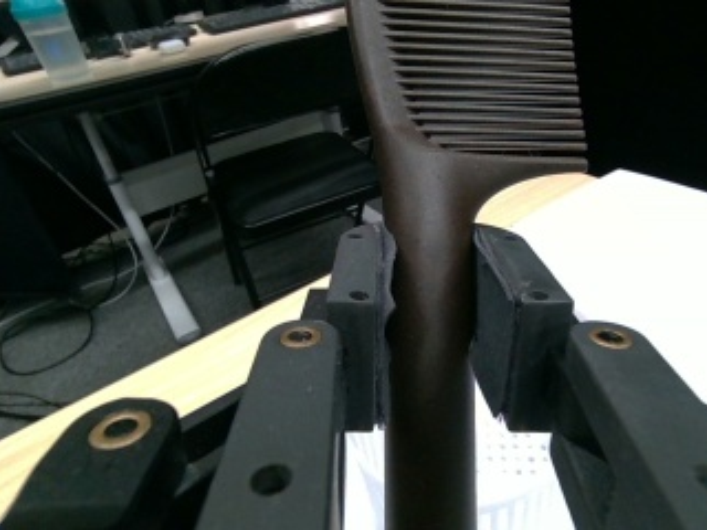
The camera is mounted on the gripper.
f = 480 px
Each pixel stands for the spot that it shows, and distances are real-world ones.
The distance separating the spot at pixel (330,199) and the spot at pixel (515,422) is roughly 42.6in.
The spot at pixel (330,199) sits 45.1in from the camera.
Comparing how far the spot at pixel (182,239) and the spot at pixel (403,252) are from the camera, the nearer is the spot at pixel (403,252).
